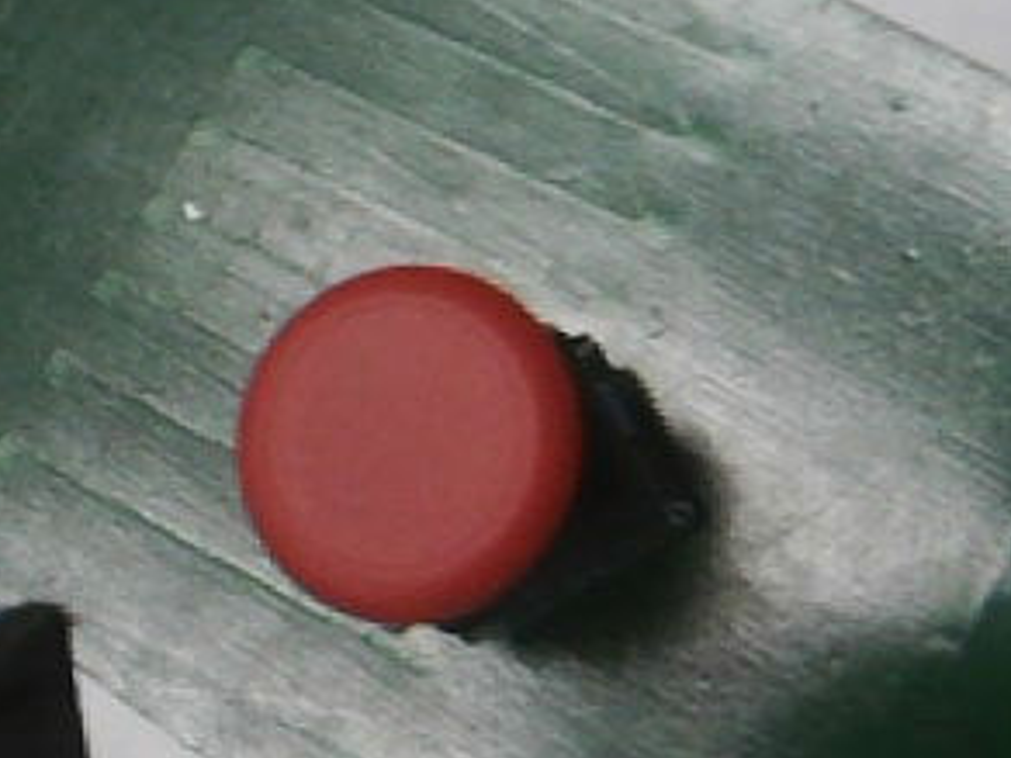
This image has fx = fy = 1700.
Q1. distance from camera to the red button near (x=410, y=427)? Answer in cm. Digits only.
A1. 17.3

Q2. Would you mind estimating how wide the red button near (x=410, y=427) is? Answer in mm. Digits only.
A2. 37

